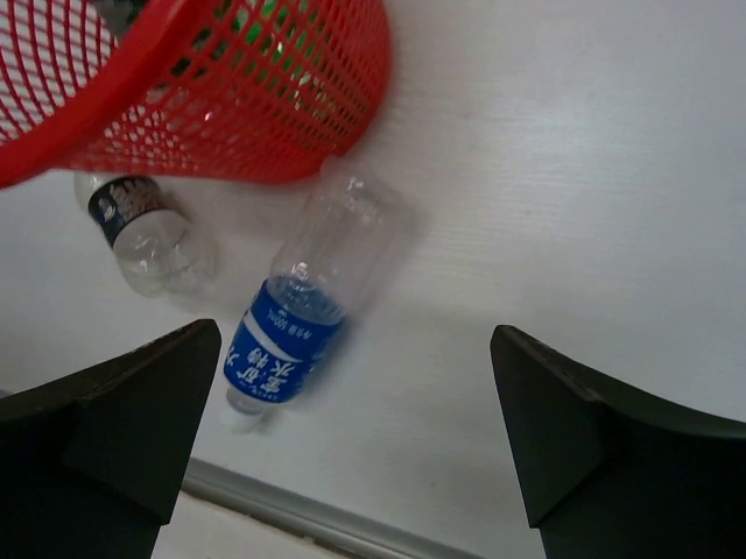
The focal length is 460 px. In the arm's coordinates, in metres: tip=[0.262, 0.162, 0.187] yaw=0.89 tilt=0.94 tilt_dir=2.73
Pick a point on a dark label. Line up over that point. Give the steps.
Dark label: at (122, 198)
Going straight down, the gripper lands at: (451, 313)
Offset right in the image ≈ -0.245 m
Offset up in the image ≈ 0.083 m
Image right, in the arm's axes = (cos(yaw), sin(yaw)) = (cos(0.89), sin(0.89)) = (0.629, 0.777)
Image up, in the arm's axes = (-sin(yaw), cos(yaw)) = (-0.777, 0.629)
Move = offset right × image right + offset up × image up = -0.245 × (0.629, 0.777) + 0.083 × (-0.777, 0.629) = (-0.219, -0.138) m
New position = tip + move = (0.262, 0.162) + (-0.219, -0.138) = (0.043, 0.024) m
Distance to move = √((-0.219)² + (-0.138)²) = 0.259 m
Lined up to begin with (within 0.02 m)? 0.259 ≥ 0.02, so no
